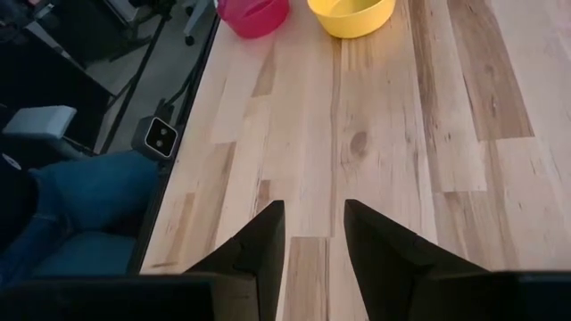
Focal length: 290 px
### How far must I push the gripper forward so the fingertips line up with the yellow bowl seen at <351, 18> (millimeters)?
307

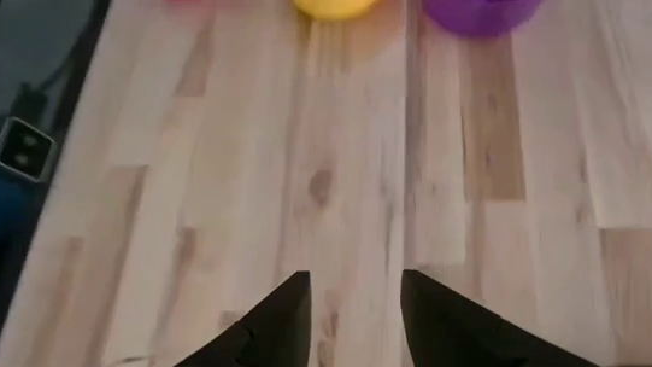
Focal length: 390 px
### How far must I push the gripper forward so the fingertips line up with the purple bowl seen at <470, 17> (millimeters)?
264

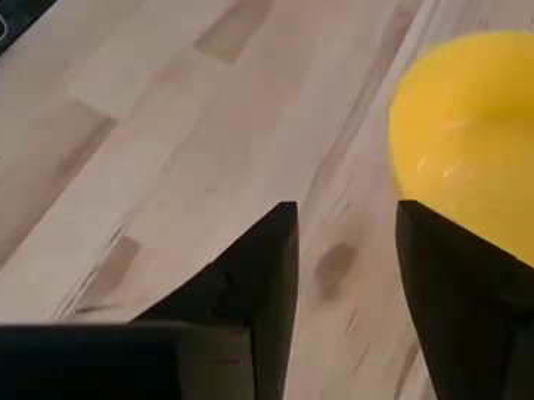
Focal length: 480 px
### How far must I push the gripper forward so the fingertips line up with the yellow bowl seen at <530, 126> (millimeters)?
101

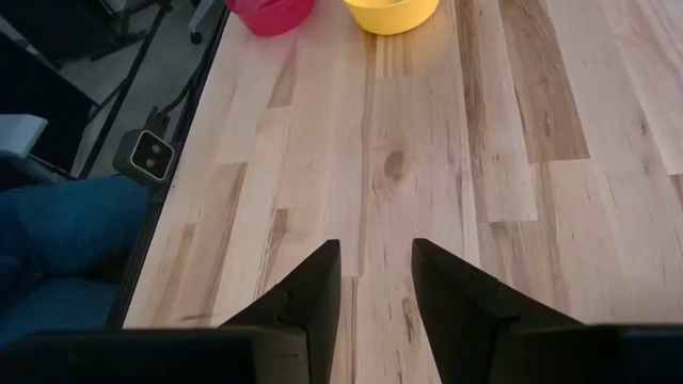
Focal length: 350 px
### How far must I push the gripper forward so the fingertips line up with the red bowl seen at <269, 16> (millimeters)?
388

